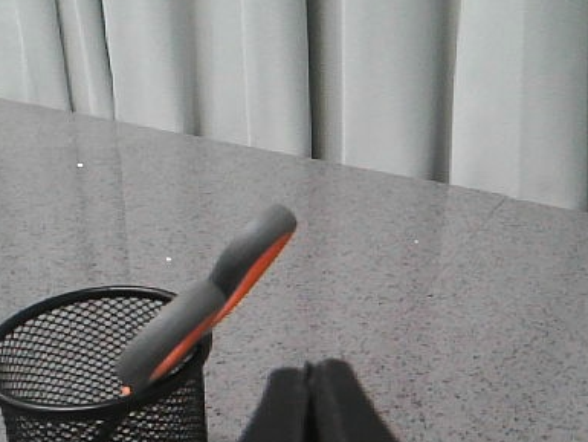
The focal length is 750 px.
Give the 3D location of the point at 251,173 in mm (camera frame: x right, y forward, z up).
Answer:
(-43, 754, 48)

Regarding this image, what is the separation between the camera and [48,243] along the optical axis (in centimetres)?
60.3

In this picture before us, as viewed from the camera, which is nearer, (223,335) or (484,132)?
(223,335)

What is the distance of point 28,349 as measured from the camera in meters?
0.322

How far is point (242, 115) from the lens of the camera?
0.843 m

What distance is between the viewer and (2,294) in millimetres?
527

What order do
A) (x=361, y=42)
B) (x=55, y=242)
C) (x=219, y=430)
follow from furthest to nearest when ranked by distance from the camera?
(x=361, y=42), (x=55, y=242), (x=219, y=430)

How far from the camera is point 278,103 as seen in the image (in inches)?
31.47

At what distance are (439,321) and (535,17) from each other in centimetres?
30.1

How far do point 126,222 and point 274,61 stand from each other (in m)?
0.249

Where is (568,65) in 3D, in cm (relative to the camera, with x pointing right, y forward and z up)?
(24.0, 64.8, 13.6)

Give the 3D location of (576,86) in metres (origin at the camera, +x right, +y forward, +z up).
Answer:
(0.250, 0.657, 0.119)

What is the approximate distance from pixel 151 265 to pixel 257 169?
22.7 cm

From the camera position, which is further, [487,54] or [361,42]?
[361,42]

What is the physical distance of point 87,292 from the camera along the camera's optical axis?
0.346 m

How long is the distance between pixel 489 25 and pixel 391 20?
9.4 centimetres

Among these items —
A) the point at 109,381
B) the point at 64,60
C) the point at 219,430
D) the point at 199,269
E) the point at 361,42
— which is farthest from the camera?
the point at 64,60

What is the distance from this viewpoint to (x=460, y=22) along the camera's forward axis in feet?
2.248

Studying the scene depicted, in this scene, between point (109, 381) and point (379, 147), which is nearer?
point (109, 381)

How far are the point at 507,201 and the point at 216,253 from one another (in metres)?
0.281

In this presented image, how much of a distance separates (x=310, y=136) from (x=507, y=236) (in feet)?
0.902

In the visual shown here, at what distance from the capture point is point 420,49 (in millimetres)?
716

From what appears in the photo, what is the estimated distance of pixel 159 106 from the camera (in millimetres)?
884
